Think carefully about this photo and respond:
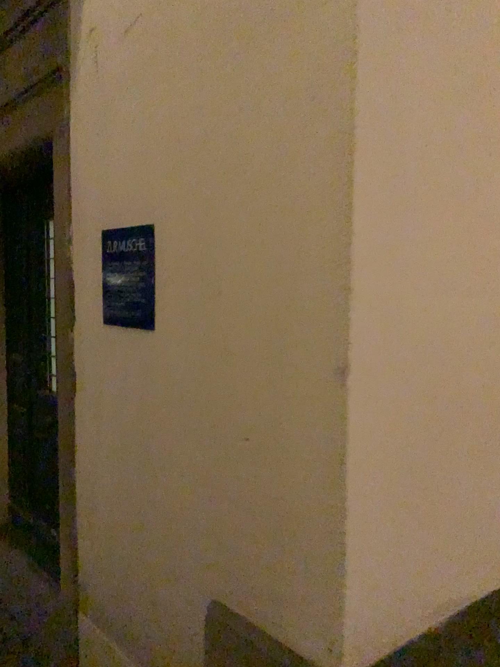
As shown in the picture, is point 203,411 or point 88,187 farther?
point 88,187

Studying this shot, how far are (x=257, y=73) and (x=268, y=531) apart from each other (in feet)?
3.17

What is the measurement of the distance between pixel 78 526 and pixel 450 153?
163cm

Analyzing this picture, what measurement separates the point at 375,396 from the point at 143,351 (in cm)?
70

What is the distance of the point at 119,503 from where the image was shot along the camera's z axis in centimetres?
165

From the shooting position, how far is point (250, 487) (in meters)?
1.22

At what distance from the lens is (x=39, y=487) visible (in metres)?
3.06

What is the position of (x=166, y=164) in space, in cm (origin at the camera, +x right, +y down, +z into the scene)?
(-21, -41, 139)

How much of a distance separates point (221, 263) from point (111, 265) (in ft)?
1.62

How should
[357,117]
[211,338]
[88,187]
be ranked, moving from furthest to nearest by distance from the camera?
1. [88,187]
2. [211,338]
3. [357,117]

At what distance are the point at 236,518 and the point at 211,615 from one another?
0.26 m

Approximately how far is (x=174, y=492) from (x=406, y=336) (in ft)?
2.41

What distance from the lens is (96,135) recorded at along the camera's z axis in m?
1.67

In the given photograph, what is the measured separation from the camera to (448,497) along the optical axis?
124 cm

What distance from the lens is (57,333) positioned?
6.37 feet

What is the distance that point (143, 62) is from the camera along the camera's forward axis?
1.45m

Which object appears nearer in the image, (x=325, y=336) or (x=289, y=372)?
(x=325, y=336)

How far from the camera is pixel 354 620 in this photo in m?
1.07

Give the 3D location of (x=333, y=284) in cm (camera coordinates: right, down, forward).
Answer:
(16, -8, 102)

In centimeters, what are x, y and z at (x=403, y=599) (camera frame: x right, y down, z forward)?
(33, 58, 116)

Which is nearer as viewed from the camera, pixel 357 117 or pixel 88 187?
pixel 357 117

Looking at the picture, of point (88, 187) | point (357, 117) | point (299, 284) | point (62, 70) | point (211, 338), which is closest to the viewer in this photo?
point (357, 117)

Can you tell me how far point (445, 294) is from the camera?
3.85 feet
